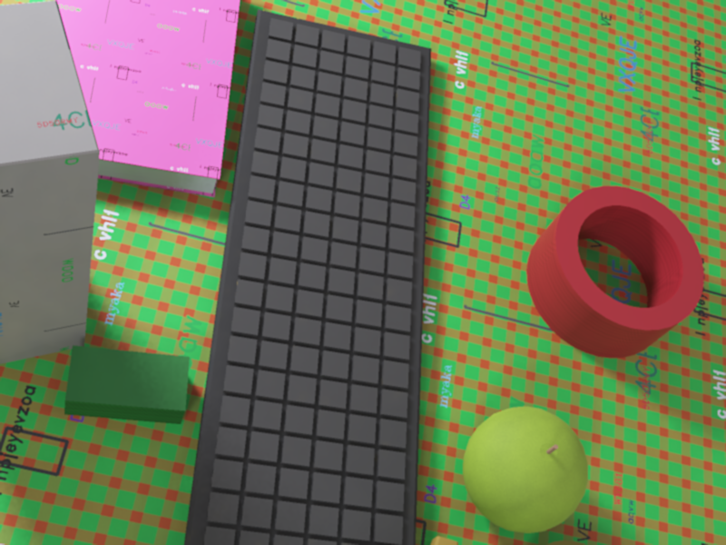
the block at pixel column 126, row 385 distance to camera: 585 millimetres
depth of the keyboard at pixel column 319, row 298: 649 millimetres
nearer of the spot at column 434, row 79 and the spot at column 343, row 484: the spot at column 343, row 484
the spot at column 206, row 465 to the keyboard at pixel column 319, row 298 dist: 127 millimetres
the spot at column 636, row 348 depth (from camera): 695 millimetres
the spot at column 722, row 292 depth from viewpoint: 756 millimetres
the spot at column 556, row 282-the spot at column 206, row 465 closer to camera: the spot at column 206, row 465
